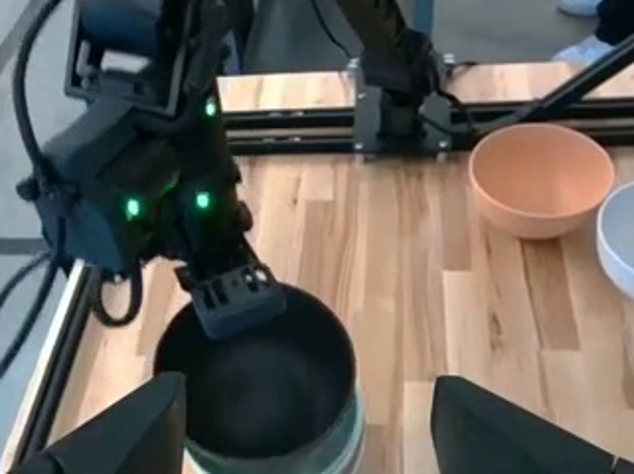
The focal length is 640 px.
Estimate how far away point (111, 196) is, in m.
0.36
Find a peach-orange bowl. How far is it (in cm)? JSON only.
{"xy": [542, 170], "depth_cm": 75.2}
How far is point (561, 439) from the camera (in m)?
0.08
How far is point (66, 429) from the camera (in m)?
0.67
